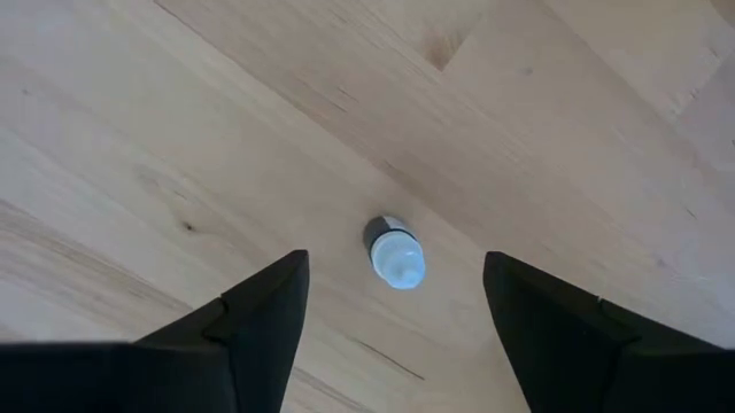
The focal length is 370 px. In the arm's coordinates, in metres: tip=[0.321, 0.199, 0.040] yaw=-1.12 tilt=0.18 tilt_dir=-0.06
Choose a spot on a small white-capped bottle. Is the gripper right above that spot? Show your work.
Small white-capped bottle: at (392, 242)
Spot straight below the gripper: (393, 249)
Error right in the picture: about 0.000 m
Error up in the picture: about 0.001 m
Picture right, in the arm's axes = (cos(yaw), sin(yaw)) = (cos(-1.12), sin(-1.12)) = (0.436, -0.900)
Picture up, in the arm's axes = (-sin(yaw), cos(yaw)) = (0.900, 0.436)
Move = error right * picture right + error up * picture up = 0.000 * (0.436, -0.900) + 0.001 * (0.900, 0.436) = (0.001, 0.000) m
Target = tip + move = (0.321, 0.199) + (0.001, 0.000) = (0.322, 0.199) m
Length of the move = sqrt(0.001^2 + 0.000^2) = 0.001 m
Lined up (within 0.02 m)? 0.001 < 0.02, so yes
